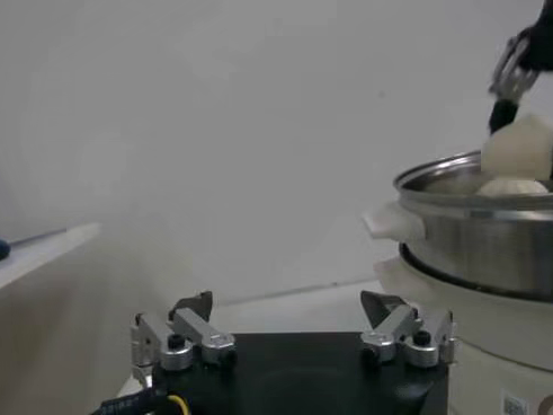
Compared with the held bun at (523, 144), the spot at pixel (248, 59) is farther from the lens by 28.0 centimeters.
As the crow flies, the spot at pixel (35, 367) to the held bun at (523, 144) is 92.5 centimeters.
The camera depth at the spot at pixel (389, 31) is 60.6 centimeters.
The camera is separated from the spot at pixel (38, 315) by 72.9 centimeters.
Depth comparison of the spot at pixel (549, 213) and the spot at pixel (35, 367): the farther is the spot at pixel (35, 367).
In camera coordinates, the spot at pixel (393, 211) has a depth of 35.3 centimeters.
The distance between the camera and the spot at pixel (444, 235) comes out to 29.3 centimeters.
